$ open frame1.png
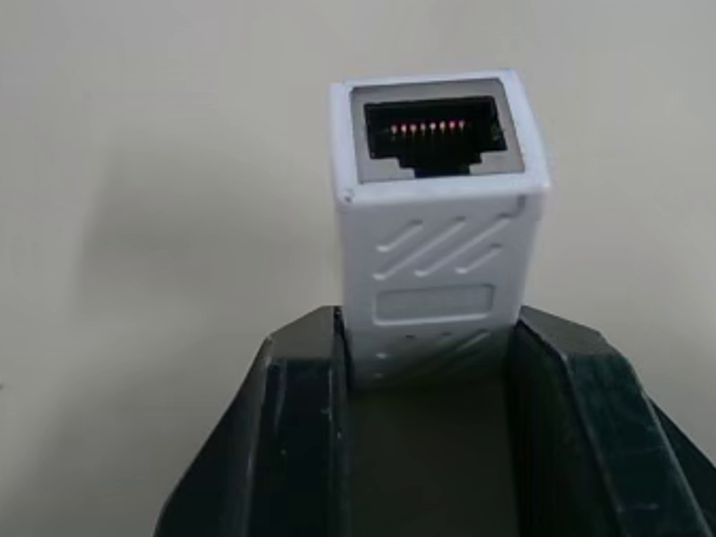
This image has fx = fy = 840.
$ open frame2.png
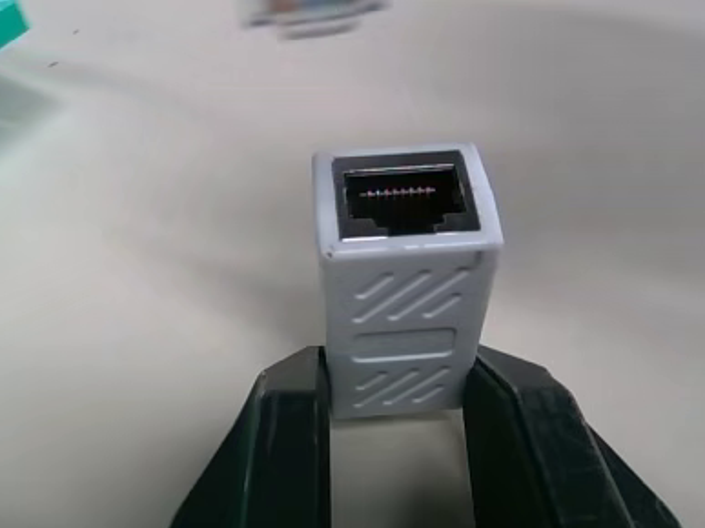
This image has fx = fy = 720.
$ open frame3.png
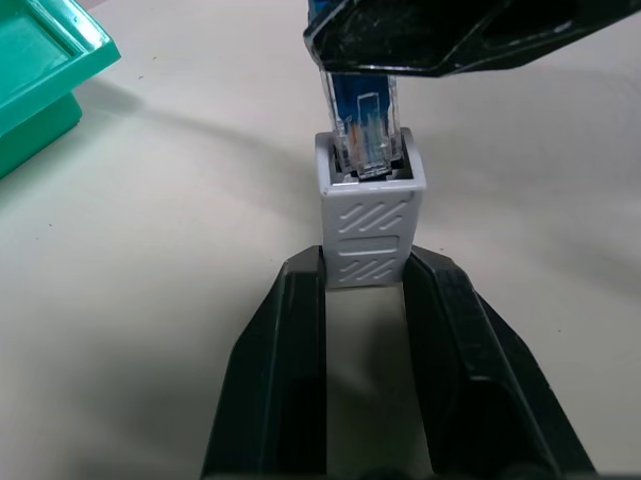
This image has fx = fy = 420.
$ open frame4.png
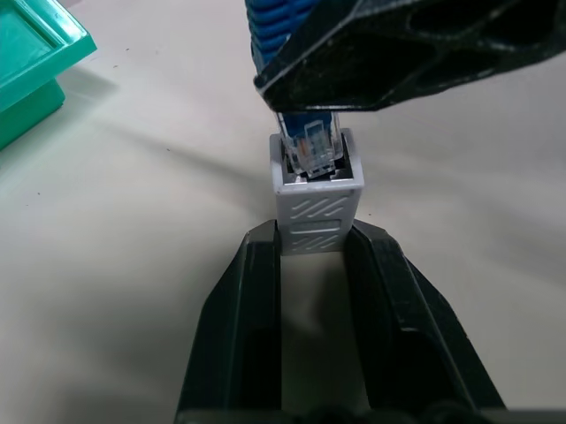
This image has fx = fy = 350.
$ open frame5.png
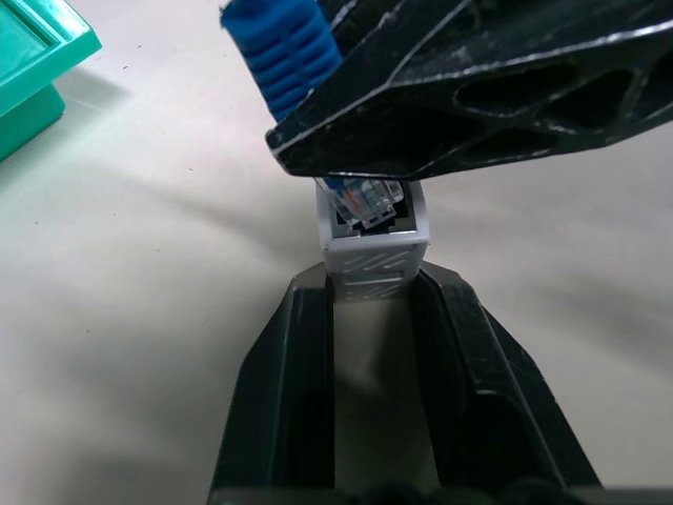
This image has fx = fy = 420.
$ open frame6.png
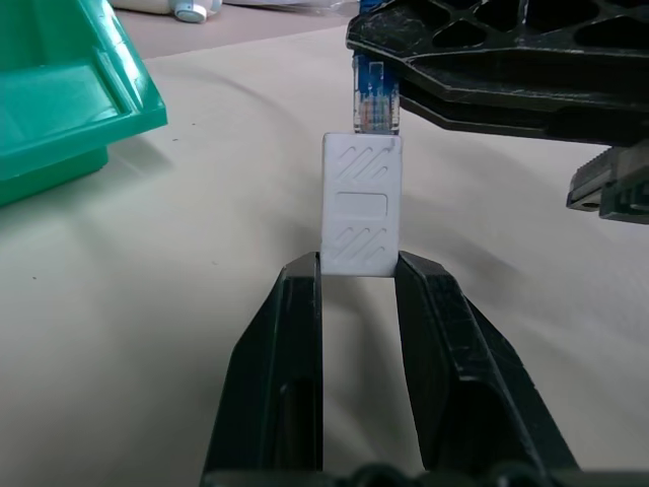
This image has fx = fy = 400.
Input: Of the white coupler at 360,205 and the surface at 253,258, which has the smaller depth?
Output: the white coupler at 360,205
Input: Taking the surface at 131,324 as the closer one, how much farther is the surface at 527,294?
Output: 3.0 cm
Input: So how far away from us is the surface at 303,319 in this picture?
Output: 6.9 cm
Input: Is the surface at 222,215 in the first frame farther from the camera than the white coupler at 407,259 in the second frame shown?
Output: yes
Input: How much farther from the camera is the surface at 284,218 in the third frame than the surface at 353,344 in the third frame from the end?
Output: 3.8 cm
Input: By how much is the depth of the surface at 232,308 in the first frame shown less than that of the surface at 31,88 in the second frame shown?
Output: 9.2 cm
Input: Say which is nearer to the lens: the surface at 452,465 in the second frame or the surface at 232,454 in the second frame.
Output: the surface at 232,454 in the second frame
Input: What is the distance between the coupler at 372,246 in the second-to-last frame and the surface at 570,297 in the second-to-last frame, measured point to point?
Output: 5.7 cm
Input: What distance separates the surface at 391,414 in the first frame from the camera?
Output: 9.7 cm
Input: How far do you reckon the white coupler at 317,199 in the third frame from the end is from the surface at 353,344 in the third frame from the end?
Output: 3.8 cm
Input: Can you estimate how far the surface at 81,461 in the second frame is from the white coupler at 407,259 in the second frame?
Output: 6.3 cm
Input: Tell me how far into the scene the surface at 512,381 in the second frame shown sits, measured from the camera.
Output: 8.5 cm
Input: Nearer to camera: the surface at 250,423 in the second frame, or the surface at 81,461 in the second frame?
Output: the surface at 250,423 in the second frame
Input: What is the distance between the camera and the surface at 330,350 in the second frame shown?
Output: 9.2 cm
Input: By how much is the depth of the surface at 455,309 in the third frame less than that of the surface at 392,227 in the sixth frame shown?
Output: 2.7 cm
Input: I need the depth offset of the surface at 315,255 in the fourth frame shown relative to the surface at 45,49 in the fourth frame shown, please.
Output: -3.5 cm
